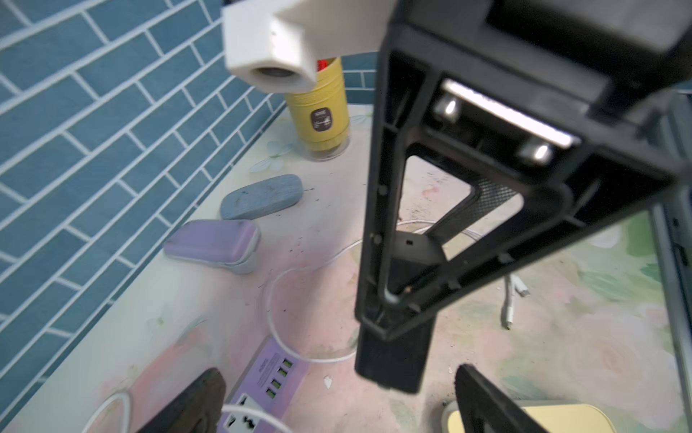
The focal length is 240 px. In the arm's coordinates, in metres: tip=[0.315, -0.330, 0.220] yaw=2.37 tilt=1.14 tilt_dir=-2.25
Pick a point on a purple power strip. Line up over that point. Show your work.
Purple power strip: pixel (275, 373)
Going straight down, the gripper lands at: (377, 408)
Offset right in the picture ≈ -0.107 m
Offset up in the picture ≈ 0.030 m
Picture right, in the arm's axes = (cos(yaw), sin(yaw)) = (cos(2.37), sin(2.37)) = (-0.717, 0.697)
Picture up, in the arm's axes = (-sin(yaw), cos(yaw)) = (-0.697, -0.717)
Move = offset right · picture right + offset up · picture up = -0.107 · (-0.717, 0.697) + 0.030 · (-0.697, -0.717) = (0.056, -0.096) m
Goal = tip + move = (0.315, -0.330) + (0.056, -0.096) = (0.371, -0.426) m
Length of the move = √(0.056² + (-0.096)²) = 0.111 m
Lined up before the move (within 0.02 m)? 0.111 ≥ 0.02, so no
